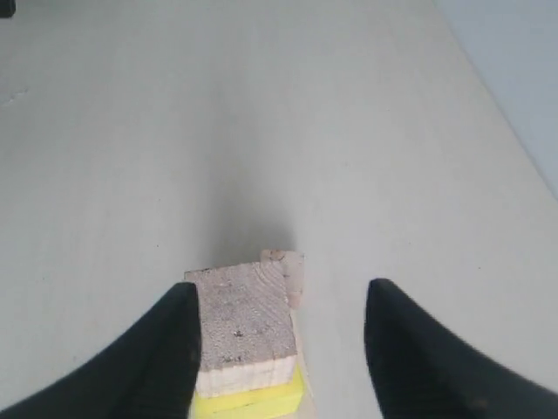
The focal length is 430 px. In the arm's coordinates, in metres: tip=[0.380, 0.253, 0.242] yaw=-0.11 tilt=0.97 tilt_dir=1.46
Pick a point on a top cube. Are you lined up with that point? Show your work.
Top cube: pixel (242, 327)
Going straight down, the gripper lands at: (274, 399)
Offset right in the picture ≈ -0.016 m
Offset up in the picture ≈ 0.021 m
Picture right, in the arm's axes = (cos(yaw), sin(yaw)) = (cos(-0.11), sin(-0.11)) = (0.994, -0.110)
Picture up, in the arm's axes = (-sin(yaw), cos(yaw)) = (0.110, 0.994)
Move = offset right * picture right + offset up * picture up = -0.016 * (0.994, -0.110) + 0.021 * (0.110, 0.994) = (-0.014, 0.023) m
Target = tip + move = (0.380, 0.253) + (-0.014, 0.023) = (0.366, 0.276) m
Length of the move = sqrt((-0.014)^2 + 0.023^2) = 0.027 m
Lined up (within 0.02 m)? 0.027 >= 0.02, so no
